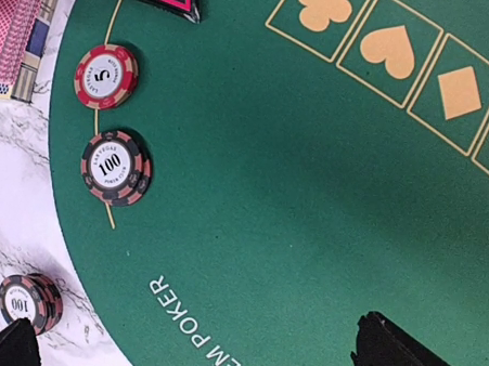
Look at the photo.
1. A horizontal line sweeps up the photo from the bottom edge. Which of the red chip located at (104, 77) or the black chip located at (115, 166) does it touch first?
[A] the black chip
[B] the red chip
A
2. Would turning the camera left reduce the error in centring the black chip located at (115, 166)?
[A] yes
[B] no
A
